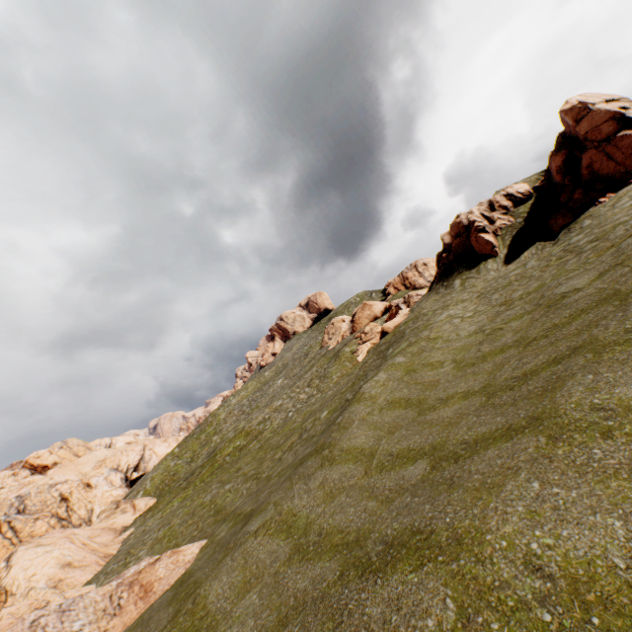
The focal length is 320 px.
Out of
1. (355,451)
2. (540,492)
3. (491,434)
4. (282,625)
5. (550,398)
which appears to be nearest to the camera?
(540,492)

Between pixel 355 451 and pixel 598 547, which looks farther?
pixel 355 451

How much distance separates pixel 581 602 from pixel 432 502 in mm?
3077

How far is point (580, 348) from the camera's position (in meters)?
7.81

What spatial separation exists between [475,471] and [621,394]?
108 inches

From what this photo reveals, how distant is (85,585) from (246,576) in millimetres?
25752

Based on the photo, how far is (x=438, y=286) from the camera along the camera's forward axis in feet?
101

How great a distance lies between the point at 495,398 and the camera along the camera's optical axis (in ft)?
29.1

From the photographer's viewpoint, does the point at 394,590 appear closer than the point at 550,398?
Yes

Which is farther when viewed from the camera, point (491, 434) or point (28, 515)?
point (28, 515)

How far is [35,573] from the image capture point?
25.4 m

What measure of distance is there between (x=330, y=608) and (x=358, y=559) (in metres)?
1.07

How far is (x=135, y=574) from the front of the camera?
15.1 metres

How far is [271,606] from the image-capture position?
6605mm

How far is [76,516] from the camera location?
61.1m

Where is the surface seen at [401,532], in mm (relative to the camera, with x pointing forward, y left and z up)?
(5633, -1523, -3864)

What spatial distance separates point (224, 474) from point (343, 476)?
899 inches

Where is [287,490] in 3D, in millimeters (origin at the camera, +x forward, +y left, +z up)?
(12250, 1091, -6757)

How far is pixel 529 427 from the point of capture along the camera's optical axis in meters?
6.04

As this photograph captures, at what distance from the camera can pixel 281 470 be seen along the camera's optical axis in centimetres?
1888

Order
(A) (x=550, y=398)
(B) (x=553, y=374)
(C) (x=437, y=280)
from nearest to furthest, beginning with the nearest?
(A) (x=550, y=398) < (B) (x=553, y=374) < (C) (x=437, y=280)

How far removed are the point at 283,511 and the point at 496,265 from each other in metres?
24.8

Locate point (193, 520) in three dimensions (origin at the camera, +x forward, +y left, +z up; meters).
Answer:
(23.06, 8.97, -14.95)
